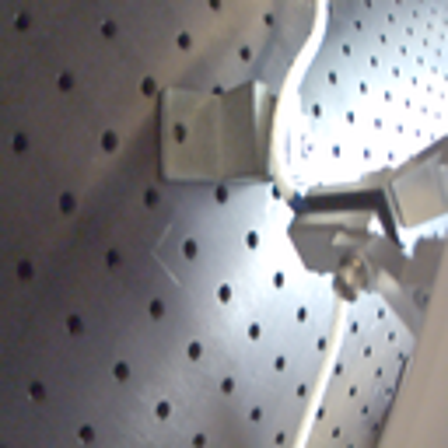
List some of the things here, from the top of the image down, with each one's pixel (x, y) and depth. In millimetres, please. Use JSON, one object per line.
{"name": "white cable", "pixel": [288, 113], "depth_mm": 144}
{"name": "metal bracket", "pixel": [204, 138], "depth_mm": 154}
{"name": "perforated metal panel", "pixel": [138, 309], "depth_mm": 141}

